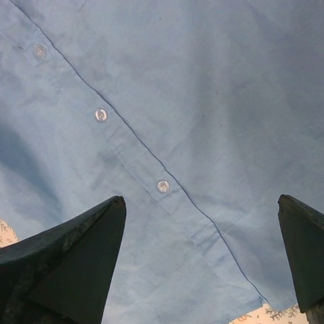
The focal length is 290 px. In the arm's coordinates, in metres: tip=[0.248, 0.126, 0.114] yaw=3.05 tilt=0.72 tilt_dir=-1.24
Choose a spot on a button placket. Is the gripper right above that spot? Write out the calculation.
Button placket: pixel (164, 186)
Spot straight below the gripper: (245, 160)
Gap right in the picture ≈ -0.076 m
Gap up in the picture ≈ -0.029 m
Picture right, in the arm's axes = (cos(yaw), sin(yaw)) = (cos(3.05), sin(3.05)) = (-0.996, 0.091)
Picture up, in the arm's axes = (-sin(yaw), cos(yaw)) = (-0.091, -0.996)
Move = gap right × picture right + gap up × picture up = -0.076 × (-0.996, 0.091) + (-0.029) × (-0.091, -0.996) = (0.078, 0.022) m
Target = tip + move = (0.248, 0.126) + (0.078, 0.022) = (0.326, 0.148) m
Length of the move = √(0.078² + 0.022²) = 0.081 m
Lined up (within 0.02 m)? 0.081 ≥ 0.02, so no
